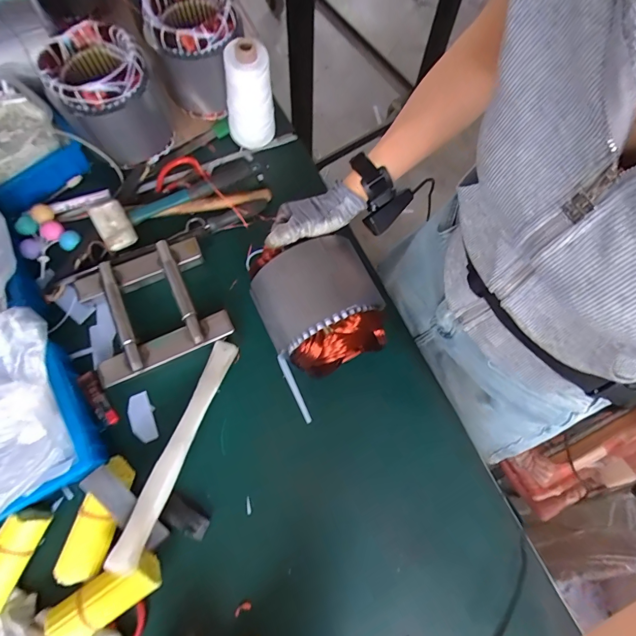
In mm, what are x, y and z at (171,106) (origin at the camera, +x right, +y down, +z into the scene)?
(-250, -361, 656)

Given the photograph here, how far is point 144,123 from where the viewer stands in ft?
2.03

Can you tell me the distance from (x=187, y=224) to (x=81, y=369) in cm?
27.8

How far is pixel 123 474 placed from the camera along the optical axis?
0.51 meters

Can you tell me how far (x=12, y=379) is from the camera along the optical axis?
18.01 inches

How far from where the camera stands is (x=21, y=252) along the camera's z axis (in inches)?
22.83

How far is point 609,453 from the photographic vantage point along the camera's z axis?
0.74 meters

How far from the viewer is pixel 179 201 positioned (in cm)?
62.2

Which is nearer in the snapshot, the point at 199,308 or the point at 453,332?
the point at 453,332

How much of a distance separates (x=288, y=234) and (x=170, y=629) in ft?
1.62

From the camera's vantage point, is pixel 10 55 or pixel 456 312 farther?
pixel 10 55

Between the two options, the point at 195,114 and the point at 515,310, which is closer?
the point at 515,310

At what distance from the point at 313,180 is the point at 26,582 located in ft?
2.45

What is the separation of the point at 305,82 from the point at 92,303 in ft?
2.63

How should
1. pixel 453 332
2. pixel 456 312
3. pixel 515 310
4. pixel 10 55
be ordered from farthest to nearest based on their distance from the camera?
pixel 10 55 → pixel 453 332 → pixel 456 312 → pixel 515 310

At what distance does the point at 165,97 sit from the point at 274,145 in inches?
7.60

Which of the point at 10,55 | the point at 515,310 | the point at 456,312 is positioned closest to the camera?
the point at 515,310

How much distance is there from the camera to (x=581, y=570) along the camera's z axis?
2.510 ft

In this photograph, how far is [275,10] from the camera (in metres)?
2.08

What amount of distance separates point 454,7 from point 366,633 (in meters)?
1.52

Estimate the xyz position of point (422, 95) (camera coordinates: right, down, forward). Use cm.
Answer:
(11.7, -24.7, 42.6)

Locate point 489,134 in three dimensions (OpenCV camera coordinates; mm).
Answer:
(117, -124, 260)

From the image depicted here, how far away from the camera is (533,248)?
0.848 feet
